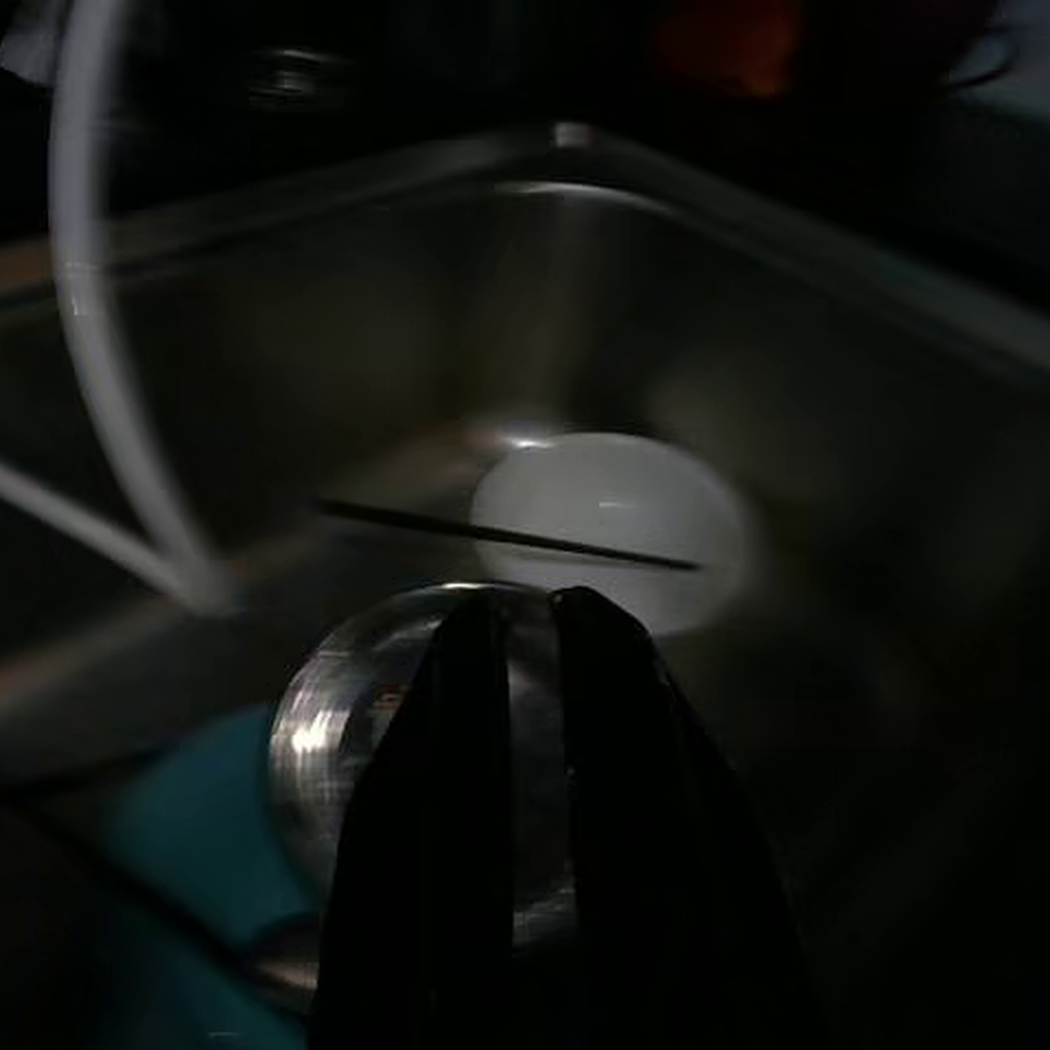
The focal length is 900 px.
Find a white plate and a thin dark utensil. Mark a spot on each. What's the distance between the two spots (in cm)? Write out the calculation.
White plate: pixel (611, 504), depth ≈ 53.1 cm
Thin dark utensil: pixel (495, 534), depth ≈ 50.0 cm
Gap in the image plane ≈ 7.2 cm
Depth gap = 53.1 - 50.0 = 3.1 cm
Total distance = √(gap in the image plane² + depth gap²) = √(7.2² + 3.1²) = 7.8 cm
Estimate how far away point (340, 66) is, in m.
0.475
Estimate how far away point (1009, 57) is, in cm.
52.9
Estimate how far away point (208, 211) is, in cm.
40.0
